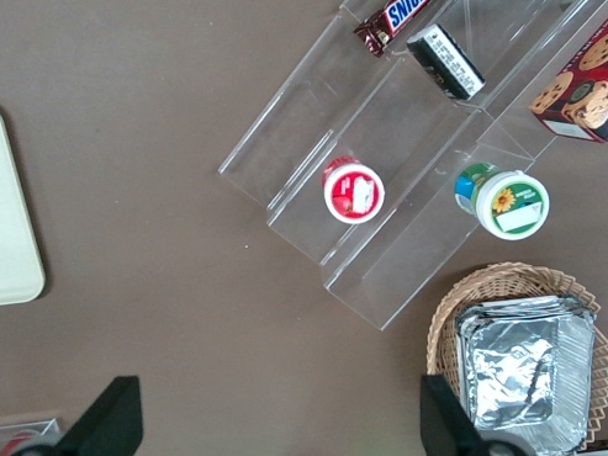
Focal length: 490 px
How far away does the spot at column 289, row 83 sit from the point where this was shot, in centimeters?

55.2 cm.

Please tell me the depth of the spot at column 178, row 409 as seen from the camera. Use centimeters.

67.3 cm.

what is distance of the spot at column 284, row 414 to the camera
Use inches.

26.7 in.

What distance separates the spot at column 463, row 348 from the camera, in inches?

23.1 in.

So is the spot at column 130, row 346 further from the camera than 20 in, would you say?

Yep.

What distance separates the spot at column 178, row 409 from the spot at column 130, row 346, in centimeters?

11.0 cm.

